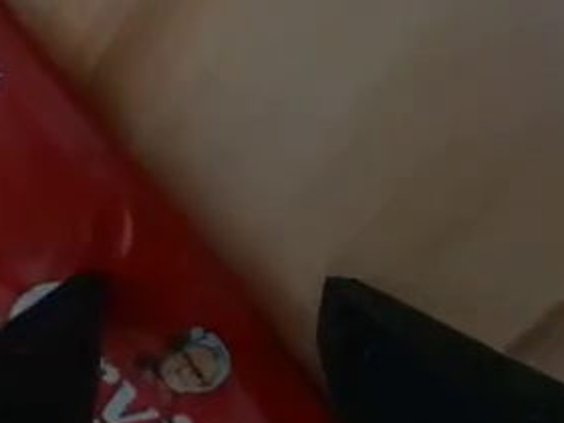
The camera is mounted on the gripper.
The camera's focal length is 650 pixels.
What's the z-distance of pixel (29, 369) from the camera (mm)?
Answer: About 67 millimetres from the camera.
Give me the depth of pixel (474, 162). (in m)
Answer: I'd estimate 0.099 metres.
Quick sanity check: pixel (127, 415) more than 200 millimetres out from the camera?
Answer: no
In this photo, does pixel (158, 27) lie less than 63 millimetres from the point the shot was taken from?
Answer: no
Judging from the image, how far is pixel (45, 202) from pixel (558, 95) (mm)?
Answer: The distance is about 75 millimetres.
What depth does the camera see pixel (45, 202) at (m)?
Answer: 0.098 metres or so.
